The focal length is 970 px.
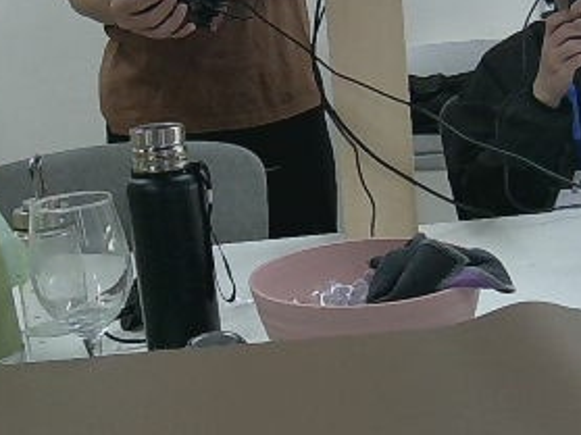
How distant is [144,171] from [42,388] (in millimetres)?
284

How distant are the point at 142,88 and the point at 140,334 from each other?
0.742 meters

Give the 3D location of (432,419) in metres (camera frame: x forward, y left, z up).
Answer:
(0.508, -0.075, -0.107)

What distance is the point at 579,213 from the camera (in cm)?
130.3

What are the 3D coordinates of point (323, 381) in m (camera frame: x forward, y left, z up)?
(0.570, -0.020, -0.098)

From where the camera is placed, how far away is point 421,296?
0.742 meters

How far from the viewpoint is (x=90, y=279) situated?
70.9 centimetres

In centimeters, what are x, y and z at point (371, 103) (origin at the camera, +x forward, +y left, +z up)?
(120.6, -10.0, 14.1)

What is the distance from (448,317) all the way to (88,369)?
276mm

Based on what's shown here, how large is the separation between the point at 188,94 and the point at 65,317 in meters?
0.964

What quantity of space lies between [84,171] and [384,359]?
35.23 inches

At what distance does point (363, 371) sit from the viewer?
57.8cm

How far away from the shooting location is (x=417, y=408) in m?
0.524

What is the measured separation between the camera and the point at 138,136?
0.845 meters

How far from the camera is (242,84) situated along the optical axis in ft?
5.375

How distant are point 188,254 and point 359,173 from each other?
43.0 cm

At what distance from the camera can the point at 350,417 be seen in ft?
1.706

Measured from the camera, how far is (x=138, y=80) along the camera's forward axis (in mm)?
1644
